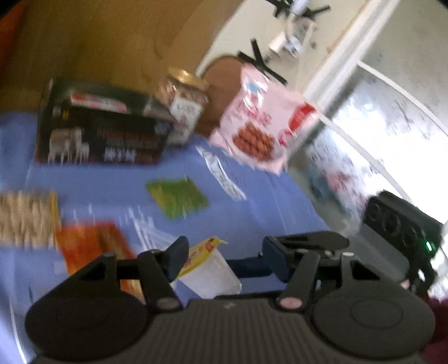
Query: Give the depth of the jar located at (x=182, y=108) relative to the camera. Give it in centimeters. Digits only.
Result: 36.2
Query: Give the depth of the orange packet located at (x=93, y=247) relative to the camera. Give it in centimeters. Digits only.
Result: 15.4
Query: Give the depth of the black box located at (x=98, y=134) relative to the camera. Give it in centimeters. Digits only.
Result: 22.1
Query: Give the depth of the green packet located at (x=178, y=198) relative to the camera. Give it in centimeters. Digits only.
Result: 28.5
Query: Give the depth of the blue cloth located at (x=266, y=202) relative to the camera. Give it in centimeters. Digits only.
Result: 41.1
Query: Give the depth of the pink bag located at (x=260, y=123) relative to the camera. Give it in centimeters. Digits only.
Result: 48.9
